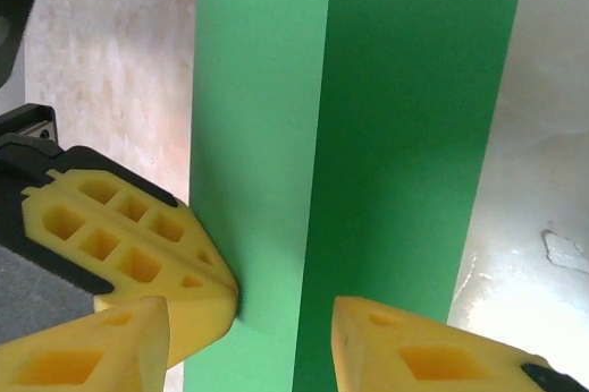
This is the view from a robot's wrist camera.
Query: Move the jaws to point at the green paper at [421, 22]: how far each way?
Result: right 4.8 cm, then up 5.1 cm
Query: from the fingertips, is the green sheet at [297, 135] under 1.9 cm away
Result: no
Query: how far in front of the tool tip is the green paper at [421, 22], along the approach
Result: 5.9 cm
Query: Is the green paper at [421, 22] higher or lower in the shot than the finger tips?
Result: higher
